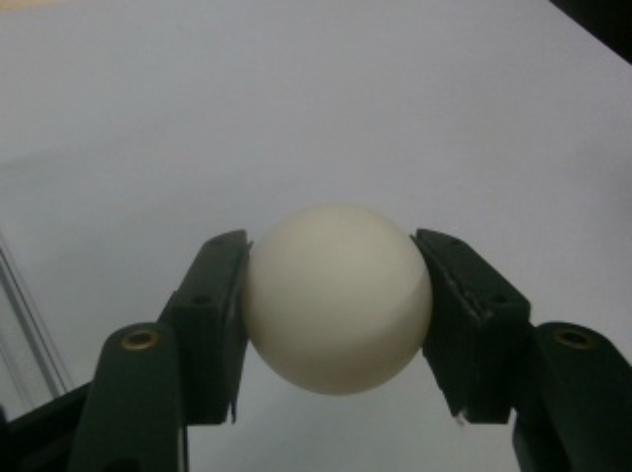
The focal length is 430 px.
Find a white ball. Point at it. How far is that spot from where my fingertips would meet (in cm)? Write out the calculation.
Where the fingertips would meet: at (326, 268), depth ≈ 11.4 cm
White ball: at (312, 341), depth ≈ 7.7 cm
Forward = object depth − fingertip depth = 7.7 − 11.4 = -3.7 cm
Right of the fingertips ≈ -0.6 cm
Down from the fingertips ≈ 1.1 cm
Distance = √(forward² + right² + down²) = √((-3.7)² + (-0.6)² + 1.1²) = 3.9 cm
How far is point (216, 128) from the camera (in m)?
0.27
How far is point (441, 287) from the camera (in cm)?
8.1
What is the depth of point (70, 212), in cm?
22.3
